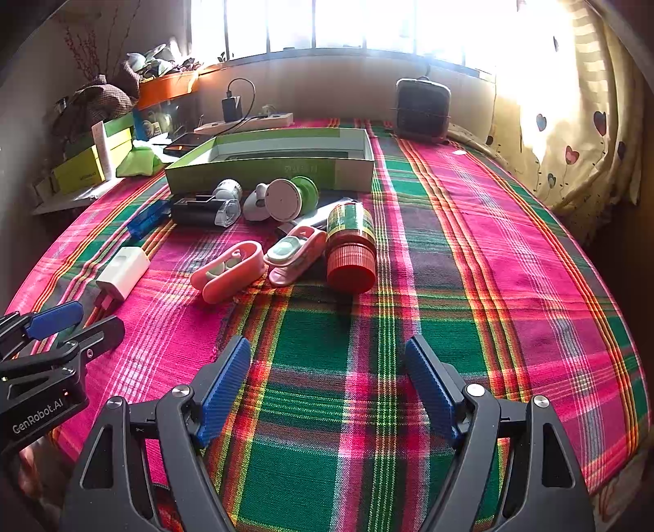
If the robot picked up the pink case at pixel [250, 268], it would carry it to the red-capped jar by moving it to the right in the frame.
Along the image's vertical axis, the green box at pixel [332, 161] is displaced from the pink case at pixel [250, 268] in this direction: up.
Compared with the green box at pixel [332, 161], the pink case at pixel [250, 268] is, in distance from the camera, closer.
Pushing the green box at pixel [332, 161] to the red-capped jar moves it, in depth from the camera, closer
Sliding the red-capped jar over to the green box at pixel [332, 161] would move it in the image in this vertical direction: up.
